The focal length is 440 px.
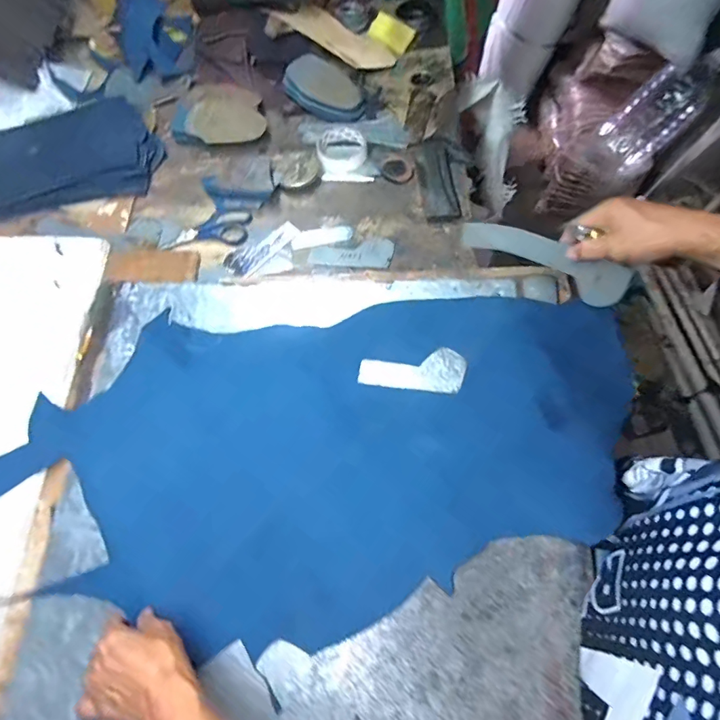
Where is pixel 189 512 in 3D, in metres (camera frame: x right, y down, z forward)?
(-0.204, 0.183, 0.524)

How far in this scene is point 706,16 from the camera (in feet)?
4.94

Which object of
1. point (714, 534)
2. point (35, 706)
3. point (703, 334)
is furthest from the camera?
point (703, 334)

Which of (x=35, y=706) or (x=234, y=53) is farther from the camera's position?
(x=234, y=53)

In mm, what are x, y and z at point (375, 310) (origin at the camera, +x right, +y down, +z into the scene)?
(22, -67, 598)

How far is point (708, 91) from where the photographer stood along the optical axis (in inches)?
55.18

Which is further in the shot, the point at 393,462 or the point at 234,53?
the point at 234,53

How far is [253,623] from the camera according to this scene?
1.566 ft

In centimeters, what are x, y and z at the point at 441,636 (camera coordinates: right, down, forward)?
(8.7, 29.4, 46.5)

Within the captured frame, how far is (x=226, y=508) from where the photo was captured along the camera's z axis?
0.53 meters

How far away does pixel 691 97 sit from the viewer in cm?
140.8

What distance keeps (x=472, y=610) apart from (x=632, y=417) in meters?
1.31

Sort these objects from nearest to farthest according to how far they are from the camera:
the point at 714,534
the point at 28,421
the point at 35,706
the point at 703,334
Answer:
the point at 714,534
the point at 35,706
the point at 28,421
the point at 703,334

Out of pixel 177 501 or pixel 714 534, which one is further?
pixel 177 501

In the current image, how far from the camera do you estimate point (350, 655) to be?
465 mm

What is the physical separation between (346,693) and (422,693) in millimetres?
78

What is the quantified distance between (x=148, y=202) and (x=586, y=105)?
156.3cm

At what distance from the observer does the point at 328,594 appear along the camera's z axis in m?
0.50

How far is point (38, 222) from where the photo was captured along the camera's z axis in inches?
29.02

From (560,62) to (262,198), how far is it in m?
1.96

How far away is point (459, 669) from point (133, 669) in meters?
0.31

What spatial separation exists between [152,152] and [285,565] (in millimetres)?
689

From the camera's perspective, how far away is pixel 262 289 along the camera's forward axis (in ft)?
2.11
